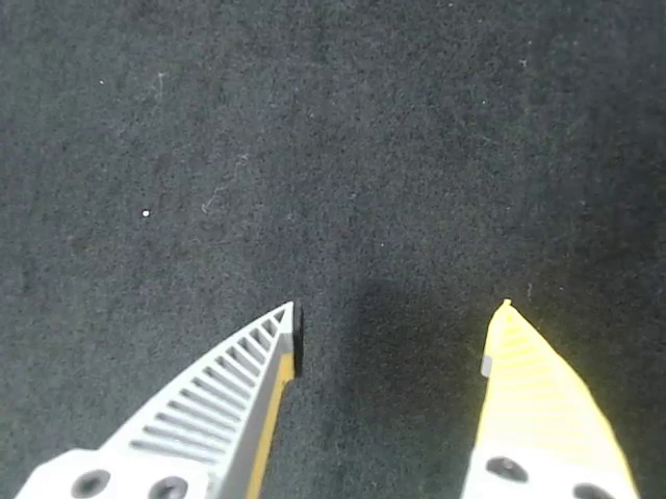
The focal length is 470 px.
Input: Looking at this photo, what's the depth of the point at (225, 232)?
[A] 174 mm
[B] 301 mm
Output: [A] 174 mm
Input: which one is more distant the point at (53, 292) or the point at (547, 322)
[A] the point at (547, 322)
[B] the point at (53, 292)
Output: [B] the point at (53, 292)
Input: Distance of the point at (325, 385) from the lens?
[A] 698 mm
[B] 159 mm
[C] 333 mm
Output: [B] 159 mm
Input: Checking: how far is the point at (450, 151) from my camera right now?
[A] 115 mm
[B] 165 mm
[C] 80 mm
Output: [B] 165 mm
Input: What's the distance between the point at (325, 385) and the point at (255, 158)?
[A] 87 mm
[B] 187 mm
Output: [A] 87 mm
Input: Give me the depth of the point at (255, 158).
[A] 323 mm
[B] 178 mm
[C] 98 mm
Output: [B] 178 mm
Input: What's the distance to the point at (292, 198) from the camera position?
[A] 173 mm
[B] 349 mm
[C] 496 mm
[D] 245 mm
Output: [A] 173 mm
